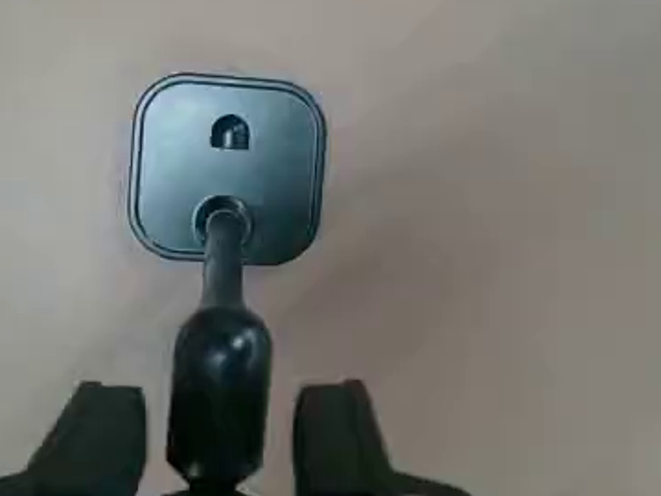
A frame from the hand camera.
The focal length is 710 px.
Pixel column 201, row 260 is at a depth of 18.3 inches.
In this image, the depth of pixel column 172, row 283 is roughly 18.7 inches.
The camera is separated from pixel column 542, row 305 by 20.3 inches.
